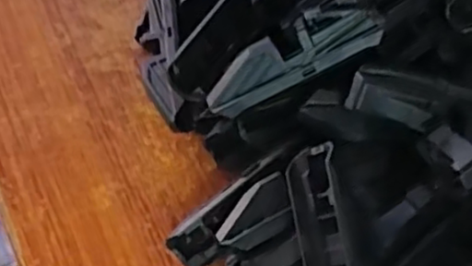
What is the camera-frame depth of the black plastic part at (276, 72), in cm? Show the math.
Opposite edges: (206, 102), (377, 14)
True span parallel to the image plane ~ 7.4 cm
Span in the image = sqrt((377 - 206)**2 + (102 - 14)**2) = 192 px
Focal length ~ 670 px
Distance from the camera = focal length * true span / span in the image = 670 * 7.4 / 192 = 25.8 cm
